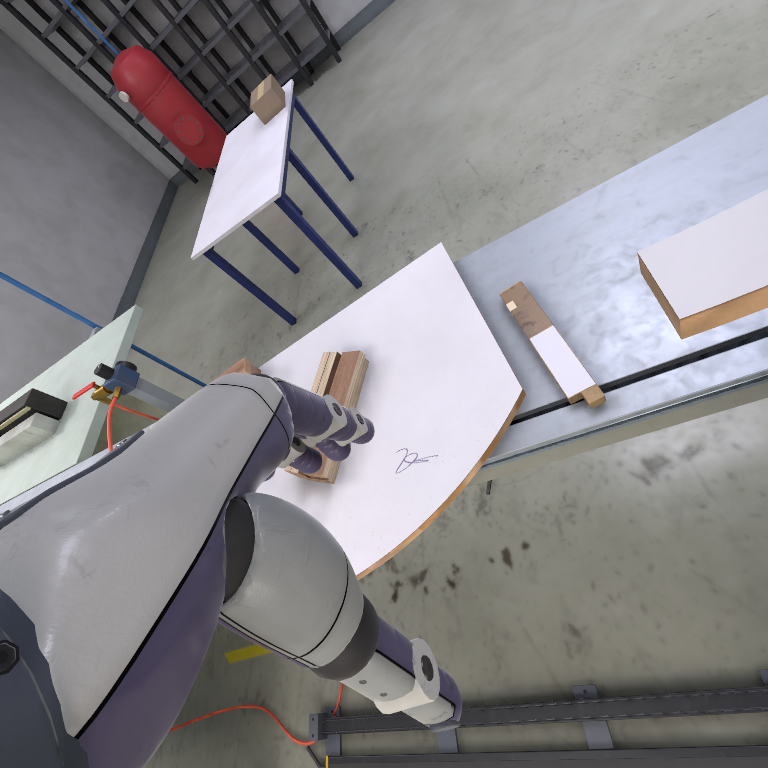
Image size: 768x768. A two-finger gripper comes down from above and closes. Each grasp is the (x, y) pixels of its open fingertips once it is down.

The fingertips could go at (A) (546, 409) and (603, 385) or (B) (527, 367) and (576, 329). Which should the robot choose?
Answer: B

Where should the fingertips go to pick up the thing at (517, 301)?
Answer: [[528, 353], [566, 331]]

